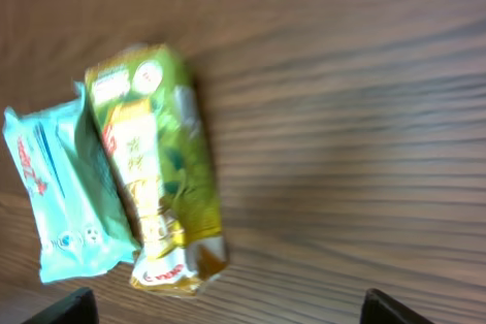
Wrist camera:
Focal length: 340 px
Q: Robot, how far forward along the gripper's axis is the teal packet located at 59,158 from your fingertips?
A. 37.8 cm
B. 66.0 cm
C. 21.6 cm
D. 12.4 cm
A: D.
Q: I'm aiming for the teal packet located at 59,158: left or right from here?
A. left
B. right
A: A.
